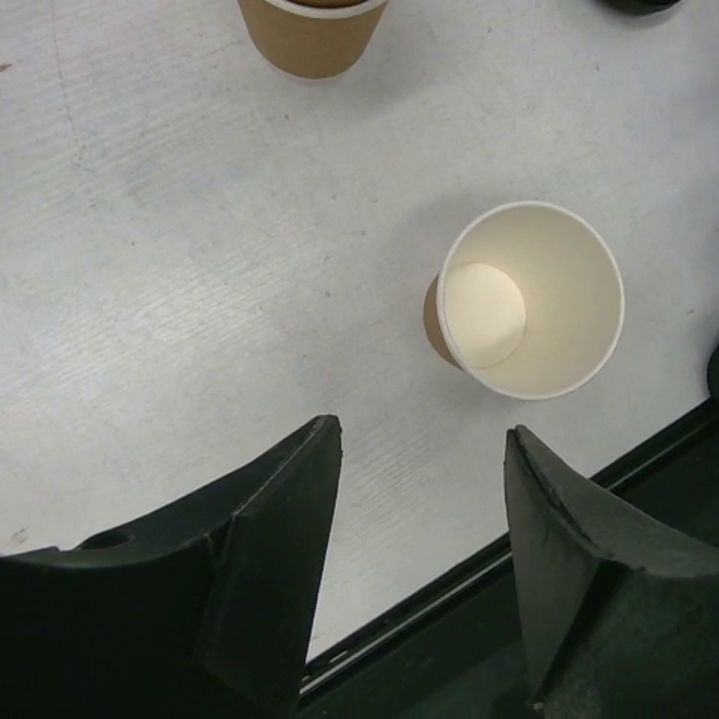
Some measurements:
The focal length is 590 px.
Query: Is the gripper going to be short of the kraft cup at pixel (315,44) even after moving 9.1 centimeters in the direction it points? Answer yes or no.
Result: yes
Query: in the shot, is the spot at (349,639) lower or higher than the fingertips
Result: lower
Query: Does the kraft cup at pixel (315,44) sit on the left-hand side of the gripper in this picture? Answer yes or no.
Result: yes
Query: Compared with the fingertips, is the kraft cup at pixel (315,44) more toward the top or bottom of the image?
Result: top
